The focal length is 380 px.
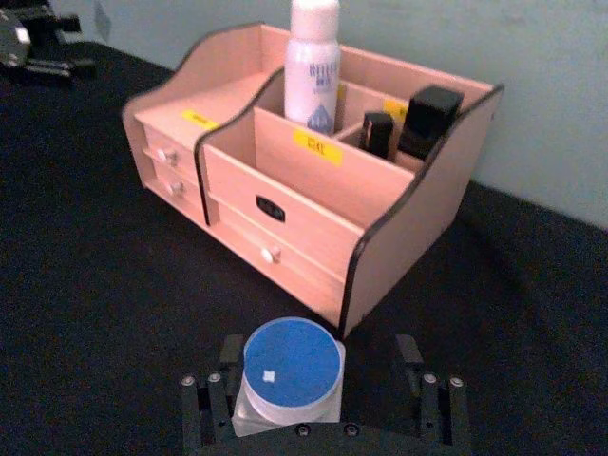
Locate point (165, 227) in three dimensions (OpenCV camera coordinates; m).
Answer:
(-0.132, -0.001, 0.363)

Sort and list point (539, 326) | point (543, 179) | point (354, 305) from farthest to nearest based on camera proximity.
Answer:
1. point (543, 179)
2. point (539, 326)
3. point (354, 305)

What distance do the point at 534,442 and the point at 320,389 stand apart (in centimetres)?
14.4

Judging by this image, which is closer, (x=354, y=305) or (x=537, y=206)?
(x=354, y=305)

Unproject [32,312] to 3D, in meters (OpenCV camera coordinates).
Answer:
(-0.206, 0.064, 0.284)

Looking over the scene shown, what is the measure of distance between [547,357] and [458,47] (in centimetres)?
30.3

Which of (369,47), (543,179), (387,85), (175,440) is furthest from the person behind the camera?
(369,47)

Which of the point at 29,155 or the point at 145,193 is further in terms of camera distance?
the point at 29,155

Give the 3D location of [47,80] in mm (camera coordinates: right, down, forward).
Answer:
(-248, -145, 362)

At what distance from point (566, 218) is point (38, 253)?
1.704ft

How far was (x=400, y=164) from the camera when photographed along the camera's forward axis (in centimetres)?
27.6

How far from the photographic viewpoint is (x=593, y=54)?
322mm

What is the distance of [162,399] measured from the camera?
0.237m

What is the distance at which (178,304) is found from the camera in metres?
0.294

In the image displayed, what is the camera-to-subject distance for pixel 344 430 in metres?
0.104

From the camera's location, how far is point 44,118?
0.532 meters

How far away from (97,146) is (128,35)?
1.286 ft

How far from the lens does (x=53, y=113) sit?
1.793 ft

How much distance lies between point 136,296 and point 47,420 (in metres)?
0.098

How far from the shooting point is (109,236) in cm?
35.1

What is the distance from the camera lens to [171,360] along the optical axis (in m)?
0.258

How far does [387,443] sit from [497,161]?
15.66 inches

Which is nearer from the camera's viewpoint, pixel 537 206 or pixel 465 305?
pixel 465 305
